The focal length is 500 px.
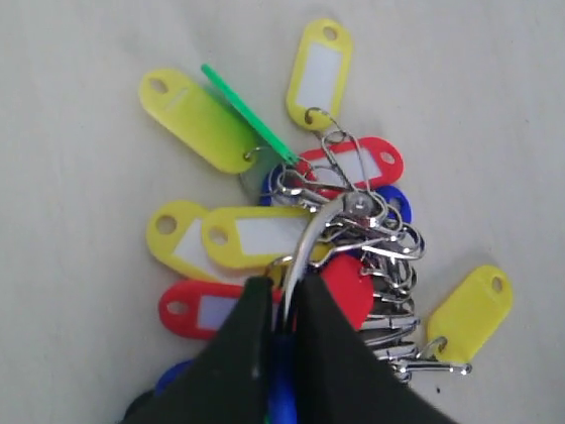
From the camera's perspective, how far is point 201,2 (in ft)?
0.601

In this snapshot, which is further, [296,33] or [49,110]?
[296,33]

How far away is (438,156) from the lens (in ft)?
0.683

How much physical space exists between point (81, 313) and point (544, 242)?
0.188 meters

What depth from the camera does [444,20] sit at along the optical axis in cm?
22.1

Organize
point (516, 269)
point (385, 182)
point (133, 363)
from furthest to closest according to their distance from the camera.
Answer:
point (516, 269)
point (385, 182)
point (133, 363)

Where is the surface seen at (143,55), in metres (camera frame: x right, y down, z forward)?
(-0.049, -0.055, 0.173)

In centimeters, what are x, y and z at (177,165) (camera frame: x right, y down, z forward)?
(-3.6, -1.6, 17.1)

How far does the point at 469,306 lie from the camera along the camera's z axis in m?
0.196

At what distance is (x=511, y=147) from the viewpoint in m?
0.222

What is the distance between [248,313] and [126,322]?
75 mm

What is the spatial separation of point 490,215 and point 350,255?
8.1 centimetres

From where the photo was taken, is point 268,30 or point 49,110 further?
point 268,30

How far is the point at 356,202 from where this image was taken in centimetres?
17.0

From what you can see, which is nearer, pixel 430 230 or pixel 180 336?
pixel 180 336

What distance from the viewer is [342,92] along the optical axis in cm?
19.4

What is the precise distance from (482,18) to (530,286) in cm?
12.3

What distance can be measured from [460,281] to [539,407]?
60 millimetres

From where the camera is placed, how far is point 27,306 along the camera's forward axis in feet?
0.492

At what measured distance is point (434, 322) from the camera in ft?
0.619

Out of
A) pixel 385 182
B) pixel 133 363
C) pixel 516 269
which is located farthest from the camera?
pixel 516 269

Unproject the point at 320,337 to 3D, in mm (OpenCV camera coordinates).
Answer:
(7, 22, 89)

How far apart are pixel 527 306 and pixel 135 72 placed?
18.1 cm
